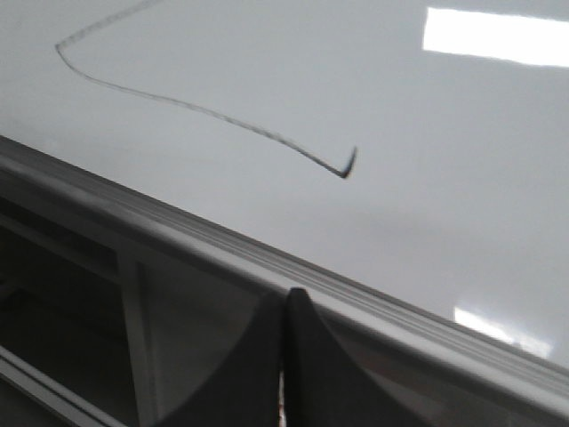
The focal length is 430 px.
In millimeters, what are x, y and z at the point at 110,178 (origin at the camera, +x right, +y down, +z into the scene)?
(-105, -15, 258)

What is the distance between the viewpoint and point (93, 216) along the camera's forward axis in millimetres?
260

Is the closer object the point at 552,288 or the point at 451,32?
the point at 552,288

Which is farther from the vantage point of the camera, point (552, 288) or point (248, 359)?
point (552, 288)

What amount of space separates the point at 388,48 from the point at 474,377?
0.161 m

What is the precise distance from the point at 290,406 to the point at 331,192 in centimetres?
13.8

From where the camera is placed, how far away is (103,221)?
0.259 meters

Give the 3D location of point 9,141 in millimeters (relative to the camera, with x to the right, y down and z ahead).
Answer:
(-179, -40, 282)

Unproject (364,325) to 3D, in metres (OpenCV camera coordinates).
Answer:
(0.035, 0.056, 0.203)

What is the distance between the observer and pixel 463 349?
0.192 metres

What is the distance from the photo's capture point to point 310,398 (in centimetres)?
6.8

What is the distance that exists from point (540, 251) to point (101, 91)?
0.845 feet

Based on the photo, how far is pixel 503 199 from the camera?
0.198 meters

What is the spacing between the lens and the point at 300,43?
9.47 inches

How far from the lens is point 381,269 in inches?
8.20

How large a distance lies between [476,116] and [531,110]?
0.074ft

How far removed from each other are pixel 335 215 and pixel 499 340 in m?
0.090

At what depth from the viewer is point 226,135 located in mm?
244

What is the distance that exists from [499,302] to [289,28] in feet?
0.579

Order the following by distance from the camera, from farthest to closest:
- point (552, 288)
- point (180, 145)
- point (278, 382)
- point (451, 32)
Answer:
point (180, 145) → point (451, 32) → point (552, 288) → point (278, 382)

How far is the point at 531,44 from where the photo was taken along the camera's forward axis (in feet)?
0.675

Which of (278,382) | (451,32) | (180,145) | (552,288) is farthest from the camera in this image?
(180,145)

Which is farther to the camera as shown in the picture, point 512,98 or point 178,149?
point 178,149
